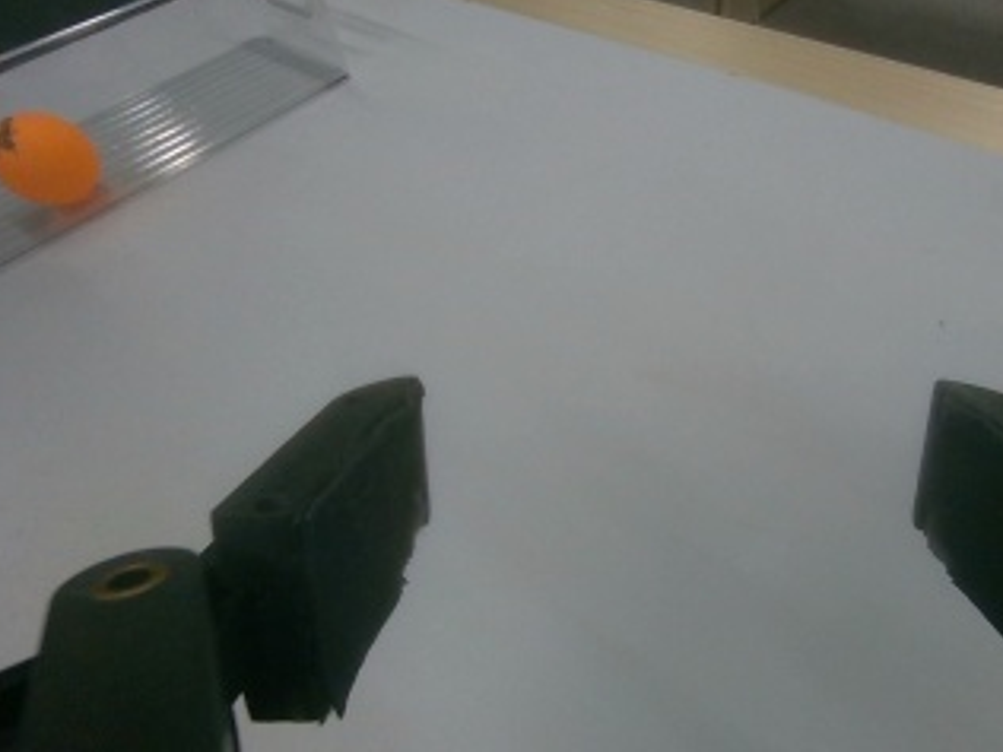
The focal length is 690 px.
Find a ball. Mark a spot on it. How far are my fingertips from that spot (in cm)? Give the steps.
Where the fingertips would meet: at (662, 424), depth ≈ 11.2 cm
Ball: at (39, 157), depth ≈ 29.8 cm
Ahead = object depth - fingertip depth = 29.8 - 11.2 = 18.6 cm
Right of the fingertips ≈ -25.7 cm
Down from the fingertips ≈ -10.3 cm
Total distance = sqrt(ahead^2 + right^2 + down^2) = sqrt(18.6^2 + (-25.7)^2 + (-10.3)^2) = 33.4 cm
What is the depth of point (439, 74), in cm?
38.9
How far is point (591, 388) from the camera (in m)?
0.240
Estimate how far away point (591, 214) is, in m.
0.300
